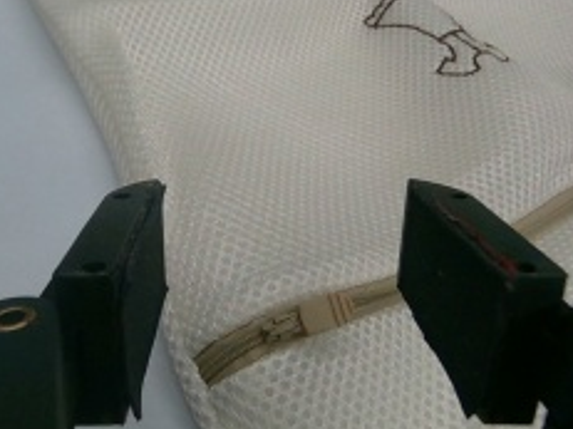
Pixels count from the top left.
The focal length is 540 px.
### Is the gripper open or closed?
The gripper is open.

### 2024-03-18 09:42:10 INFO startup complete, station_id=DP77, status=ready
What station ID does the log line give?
The station ID is DP77.

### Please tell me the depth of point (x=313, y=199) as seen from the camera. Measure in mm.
220

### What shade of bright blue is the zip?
It isn't blue; it's beige.

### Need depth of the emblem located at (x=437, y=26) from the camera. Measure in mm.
290

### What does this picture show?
Two dark gripper jaws are held over a white mesh fabric item that has a beige zip and a dark stitched outline near the top, lying on a pale surface.

